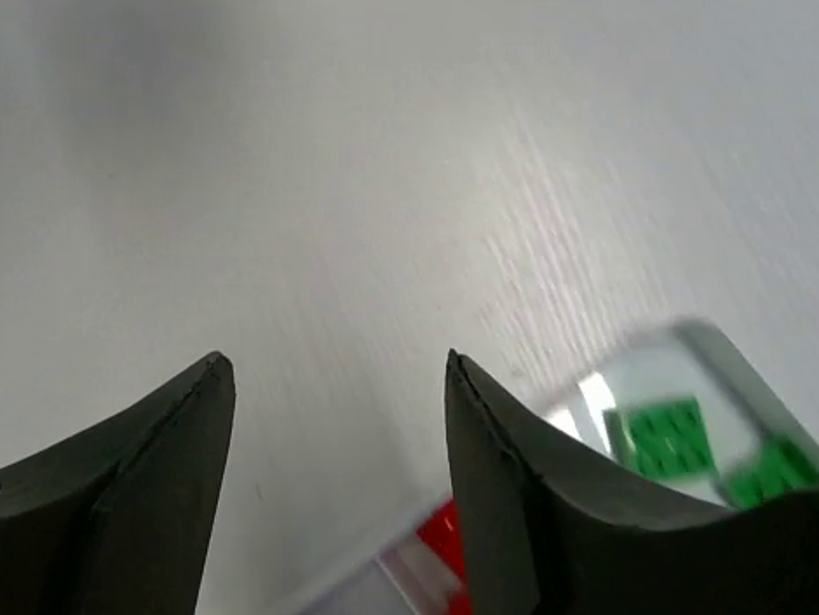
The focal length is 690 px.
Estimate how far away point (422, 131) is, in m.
0.323
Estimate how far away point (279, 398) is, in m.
0.317
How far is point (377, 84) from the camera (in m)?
0.329
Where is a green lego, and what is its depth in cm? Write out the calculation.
Position in the image: (781, 467)
Edges: (722, 484), (808, 459)
Apparent size = sqrt((808 - 722)^2 + (484 - 459)^2) = 90 px
Actual size: about 3.5 cm
Depth = focal length * actual size / apparent size = 690 * 3.5 / 90 = 26.8 cm
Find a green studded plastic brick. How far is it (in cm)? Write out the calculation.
Position in the image: (657, 439)
Edges: (613, 449), (704, 434)
Apparent size = sqrt((704 - 613)^2 + (449 - 434)^2) = 92 px
Actual size: about 3.6 cm
Depth = focal length * actual size / apparent size = 690 * 3.6 / 92 = 27.0 cm
